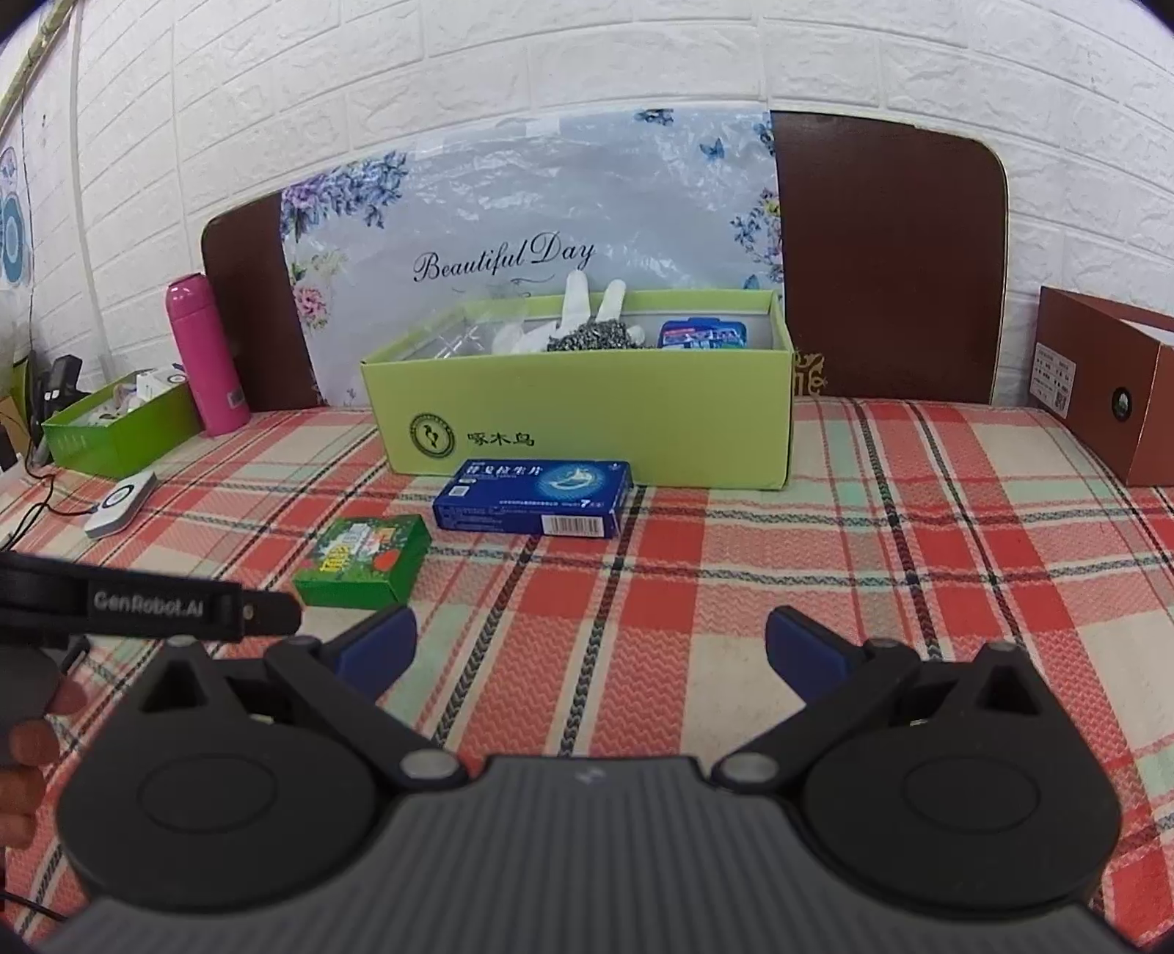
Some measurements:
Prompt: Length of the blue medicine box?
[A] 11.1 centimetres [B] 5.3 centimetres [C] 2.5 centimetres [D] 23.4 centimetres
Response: A

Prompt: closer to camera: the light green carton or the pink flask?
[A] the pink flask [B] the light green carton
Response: B

